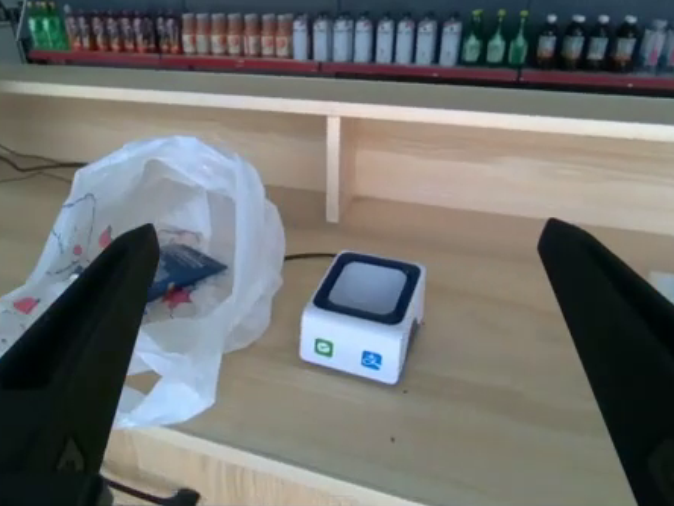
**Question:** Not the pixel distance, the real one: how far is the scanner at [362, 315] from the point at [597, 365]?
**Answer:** 31.8 centimeters

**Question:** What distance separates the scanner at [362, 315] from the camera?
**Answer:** Roughly 41.7 centimeters from the viewpoint.

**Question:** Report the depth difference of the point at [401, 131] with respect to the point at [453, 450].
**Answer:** Just about 36.2 centimeters.

